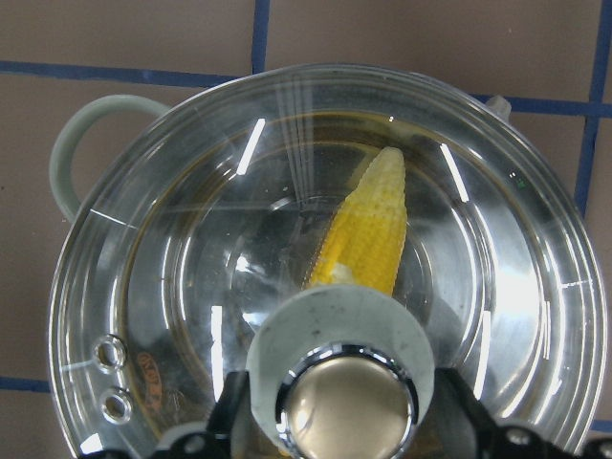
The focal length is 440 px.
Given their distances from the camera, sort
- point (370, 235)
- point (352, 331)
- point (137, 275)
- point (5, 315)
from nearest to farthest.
point (352, 331), point (137, 275), point (370, 235), point (5, 315)

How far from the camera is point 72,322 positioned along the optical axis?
0.639 ft

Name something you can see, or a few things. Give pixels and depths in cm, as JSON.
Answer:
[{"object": "knob", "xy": [344, 405], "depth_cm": 13.7}]

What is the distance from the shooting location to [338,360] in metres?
0.137

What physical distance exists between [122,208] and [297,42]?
0.181m

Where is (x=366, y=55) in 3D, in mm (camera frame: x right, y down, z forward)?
(39, -120, 312)

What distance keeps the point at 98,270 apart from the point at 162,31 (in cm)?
19.3

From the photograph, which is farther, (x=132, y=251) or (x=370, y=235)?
(x=370, y=235)

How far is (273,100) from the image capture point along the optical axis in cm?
19.9

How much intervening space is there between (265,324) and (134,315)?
90 millimetres

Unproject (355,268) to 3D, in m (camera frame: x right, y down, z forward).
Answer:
(0.023, 0.022, 0.238)

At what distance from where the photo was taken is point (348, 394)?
13.6cm

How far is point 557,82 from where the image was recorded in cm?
31.1

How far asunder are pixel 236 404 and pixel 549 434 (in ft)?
0.517

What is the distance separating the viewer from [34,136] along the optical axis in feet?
1.058

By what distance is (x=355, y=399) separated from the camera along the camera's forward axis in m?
0.136

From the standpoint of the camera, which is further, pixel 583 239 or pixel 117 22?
pixel 117 22

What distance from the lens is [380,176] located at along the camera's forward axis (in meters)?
0.237
